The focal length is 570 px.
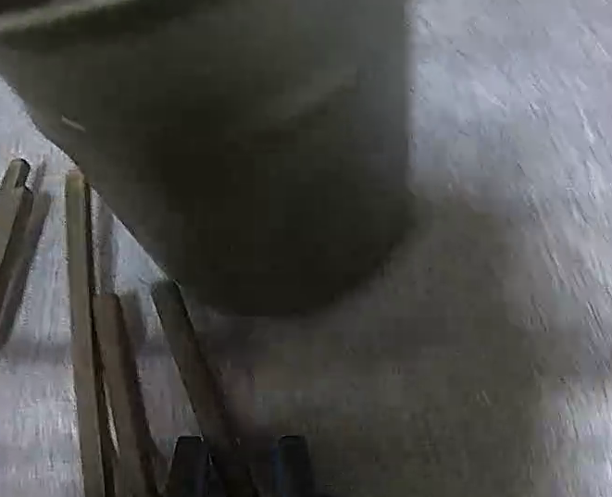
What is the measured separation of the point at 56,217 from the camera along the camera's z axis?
15.9 cm

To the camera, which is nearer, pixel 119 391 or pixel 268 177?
pixel 268 177

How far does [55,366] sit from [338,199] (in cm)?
8.6

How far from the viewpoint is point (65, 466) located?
0.403 feet

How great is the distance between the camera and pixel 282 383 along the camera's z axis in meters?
0.13

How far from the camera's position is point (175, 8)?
0.183ft

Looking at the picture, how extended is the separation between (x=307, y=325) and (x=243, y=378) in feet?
0.07

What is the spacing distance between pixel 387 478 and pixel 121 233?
0.315 feet

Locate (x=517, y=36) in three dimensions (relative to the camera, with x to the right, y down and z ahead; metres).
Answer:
(0.071, -0.071, 0.171)

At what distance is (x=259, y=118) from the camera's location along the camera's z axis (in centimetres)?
7.7

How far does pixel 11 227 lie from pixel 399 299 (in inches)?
4.45

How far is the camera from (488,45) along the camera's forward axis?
6.72 inches

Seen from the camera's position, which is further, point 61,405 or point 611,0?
point 611,0

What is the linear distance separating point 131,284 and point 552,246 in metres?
0.11

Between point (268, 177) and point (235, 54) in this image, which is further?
point (268, 177)

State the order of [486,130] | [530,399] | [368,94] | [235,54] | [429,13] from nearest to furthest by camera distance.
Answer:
[235,54] → [368,94] → [530,399] → [486,130] → [429,13]

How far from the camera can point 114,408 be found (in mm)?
128

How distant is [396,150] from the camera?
4.41 inches

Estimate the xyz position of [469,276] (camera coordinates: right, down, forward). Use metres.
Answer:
(0.041, 0.006, 0.137)

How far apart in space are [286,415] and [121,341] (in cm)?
4.6

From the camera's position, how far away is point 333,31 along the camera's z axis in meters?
0.07

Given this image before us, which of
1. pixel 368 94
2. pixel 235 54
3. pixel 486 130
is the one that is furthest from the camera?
pixel 486 130

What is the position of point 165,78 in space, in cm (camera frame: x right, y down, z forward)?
(-1.7, -2.1, 6.6)
